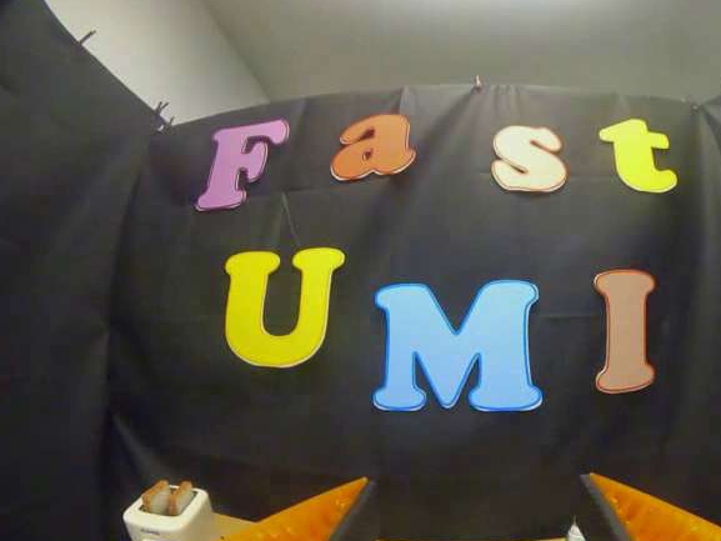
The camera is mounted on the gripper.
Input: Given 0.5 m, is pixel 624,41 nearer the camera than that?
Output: no
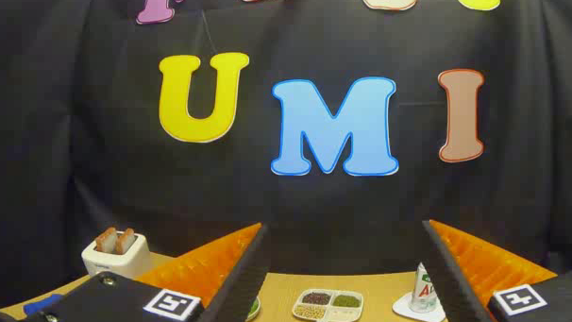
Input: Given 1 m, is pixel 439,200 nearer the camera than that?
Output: yes
